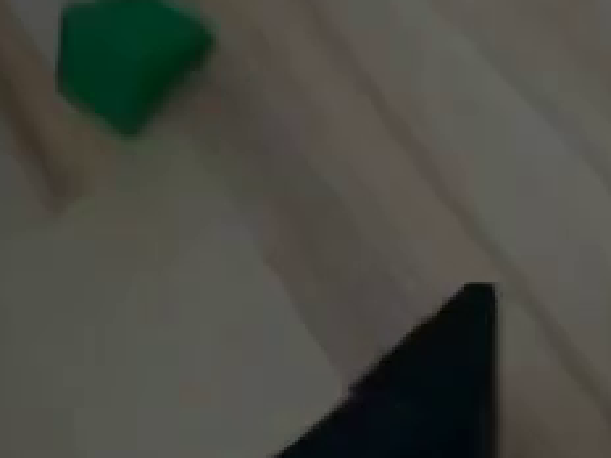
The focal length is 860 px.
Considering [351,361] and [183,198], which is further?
[183,198]

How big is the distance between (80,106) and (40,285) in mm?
53

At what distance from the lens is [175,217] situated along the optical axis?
0.825 ft

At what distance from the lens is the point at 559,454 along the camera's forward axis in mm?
208

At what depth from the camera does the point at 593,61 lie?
224 millimetres

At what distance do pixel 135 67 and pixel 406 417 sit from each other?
19.9 centimetres

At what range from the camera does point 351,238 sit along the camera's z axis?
235 mm

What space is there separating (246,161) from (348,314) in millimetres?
53

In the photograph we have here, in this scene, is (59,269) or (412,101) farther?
(59,269)

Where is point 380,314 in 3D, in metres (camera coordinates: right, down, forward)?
(0.021, 0.022, 0.228)

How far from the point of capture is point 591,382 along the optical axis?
0.684 feet

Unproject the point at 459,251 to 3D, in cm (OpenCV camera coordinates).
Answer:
(4.1, 0.6, 22.5)

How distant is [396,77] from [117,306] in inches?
3.91

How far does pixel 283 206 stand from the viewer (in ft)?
0.795

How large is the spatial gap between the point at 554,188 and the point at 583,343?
4.1 centimetres

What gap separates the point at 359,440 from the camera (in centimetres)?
6.7

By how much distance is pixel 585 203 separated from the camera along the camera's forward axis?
0.217 m

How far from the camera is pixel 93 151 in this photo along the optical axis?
0.263m

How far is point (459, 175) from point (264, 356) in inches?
2.78

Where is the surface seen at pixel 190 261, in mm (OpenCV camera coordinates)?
(-30, 9, 247)

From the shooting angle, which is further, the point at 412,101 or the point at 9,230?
the point at 9,230
